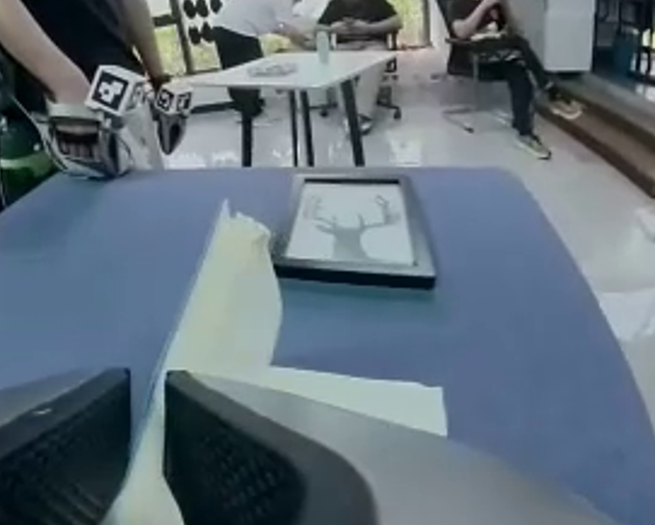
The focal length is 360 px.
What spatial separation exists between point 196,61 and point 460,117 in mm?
2900

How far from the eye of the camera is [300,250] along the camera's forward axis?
1.302ft

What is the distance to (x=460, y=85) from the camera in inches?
140.97

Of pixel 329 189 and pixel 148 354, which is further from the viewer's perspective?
pixel 329 189

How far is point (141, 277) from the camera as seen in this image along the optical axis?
368 millimetres

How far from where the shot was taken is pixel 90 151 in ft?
1.620

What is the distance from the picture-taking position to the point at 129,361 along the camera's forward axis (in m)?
0.283

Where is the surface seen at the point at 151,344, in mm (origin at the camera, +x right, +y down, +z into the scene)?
(-148, 78, 301)

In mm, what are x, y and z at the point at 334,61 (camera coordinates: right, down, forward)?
(87, -872, 1563)

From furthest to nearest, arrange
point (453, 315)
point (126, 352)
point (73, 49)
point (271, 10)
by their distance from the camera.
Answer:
point (271, 10) → point (73, 49) → point (453, 315) → point (126, 352)

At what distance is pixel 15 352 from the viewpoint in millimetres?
266

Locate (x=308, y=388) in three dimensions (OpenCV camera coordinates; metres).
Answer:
(-0.010, 0.091, 0.279)

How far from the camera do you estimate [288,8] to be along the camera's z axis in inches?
104.61

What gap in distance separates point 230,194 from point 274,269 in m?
0.189

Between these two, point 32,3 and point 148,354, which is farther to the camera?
point 32,3

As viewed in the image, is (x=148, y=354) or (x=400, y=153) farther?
(x=400, y=153)

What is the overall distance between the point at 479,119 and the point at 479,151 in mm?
629

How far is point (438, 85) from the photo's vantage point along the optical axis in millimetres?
3637

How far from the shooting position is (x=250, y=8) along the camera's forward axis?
99.50 inches

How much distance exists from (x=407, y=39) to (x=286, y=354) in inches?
173.16

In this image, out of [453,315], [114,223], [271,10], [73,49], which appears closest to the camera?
[453,315]

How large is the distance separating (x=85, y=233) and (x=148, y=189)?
13.9 cm

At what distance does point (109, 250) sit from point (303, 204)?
0.829 ft
